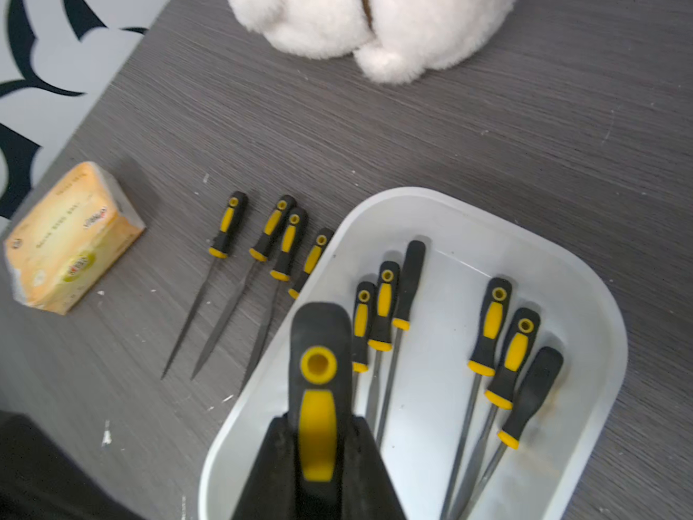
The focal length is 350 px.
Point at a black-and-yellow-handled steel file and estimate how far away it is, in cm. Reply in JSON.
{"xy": [279, 217], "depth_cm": 31.9}
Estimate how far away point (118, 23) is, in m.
0.524
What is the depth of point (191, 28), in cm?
47.4
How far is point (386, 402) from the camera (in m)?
0.250
